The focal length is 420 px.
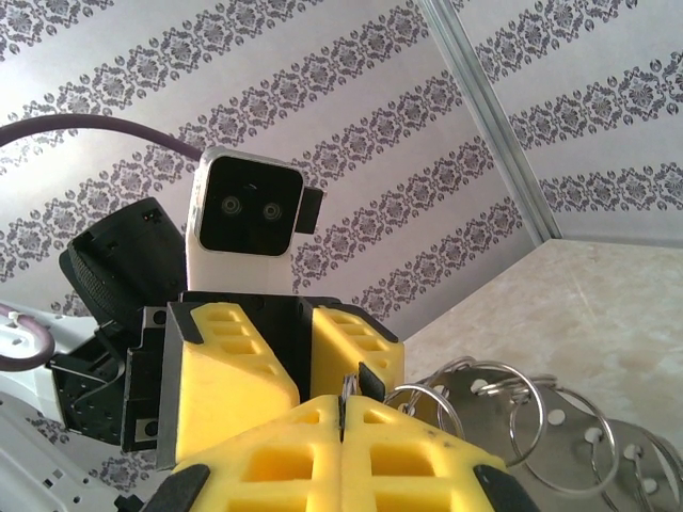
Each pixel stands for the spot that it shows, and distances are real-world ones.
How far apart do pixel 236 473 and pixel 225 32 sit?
75.7 centimetres

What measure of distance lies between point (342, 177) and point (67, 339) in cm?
53.3

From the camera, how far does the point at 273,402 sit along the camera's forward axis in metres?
0.112

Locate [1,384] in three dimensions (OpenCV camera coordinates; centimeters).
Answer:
(-23.7, 8.6, 28.9)

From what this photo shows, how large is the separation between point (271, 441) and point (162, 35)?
75.2cm

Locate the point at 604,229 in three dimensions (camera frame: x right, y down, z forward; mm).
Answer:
(446, -52, 707)

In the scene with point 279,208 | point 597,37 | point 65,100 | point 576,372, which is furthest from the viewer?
point 65,100

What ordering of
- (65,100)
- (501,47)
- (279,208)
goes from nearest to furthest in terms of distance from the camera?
(279,208), (65,100), (501,47)

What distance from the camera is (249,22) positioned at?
0.685 meters

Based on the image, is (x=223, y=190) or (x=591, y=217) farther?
(x=591, y=217)

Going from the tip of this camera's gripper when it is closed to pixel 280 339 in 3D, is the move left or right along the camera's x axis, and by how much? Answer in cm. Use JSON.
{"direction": "left", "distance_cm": 2.8}

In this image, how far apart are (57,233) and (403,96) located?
24.50 inches

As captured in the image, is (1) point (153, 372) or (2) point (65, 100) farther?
(2) point (65, 100)

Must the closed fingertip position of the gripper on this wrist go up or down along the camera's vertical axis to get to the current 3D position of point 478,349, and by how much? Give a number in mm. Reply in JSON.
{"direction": "down", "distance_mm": 92}

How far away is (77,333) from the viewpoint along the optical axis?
302 millimetres

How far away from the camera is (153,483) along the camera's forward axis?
720mm

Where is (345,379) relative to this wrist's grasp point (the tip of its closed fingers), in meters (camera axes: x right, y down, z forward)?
(0.001, 0.005, 0.049)

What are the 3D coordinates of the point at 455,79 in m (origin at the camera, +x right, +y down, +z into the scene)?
(0.210, -0.335, 0.773)

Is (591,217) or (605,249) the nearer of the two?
(605,249)

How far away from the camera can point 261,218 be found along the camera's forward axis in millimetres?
186

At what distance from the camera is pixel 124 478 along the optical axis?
0.709 meters

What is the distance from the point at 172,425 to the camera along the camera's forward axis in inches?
4.95

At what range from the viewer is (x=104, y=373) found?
0.264 meters

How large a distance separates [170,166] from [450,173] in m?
0.498

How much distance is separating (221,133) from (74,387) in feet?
1.706

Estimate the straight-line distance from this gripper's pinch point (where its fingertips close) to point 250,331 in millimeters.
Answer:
58

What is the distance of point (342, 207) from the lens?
2.476 ft
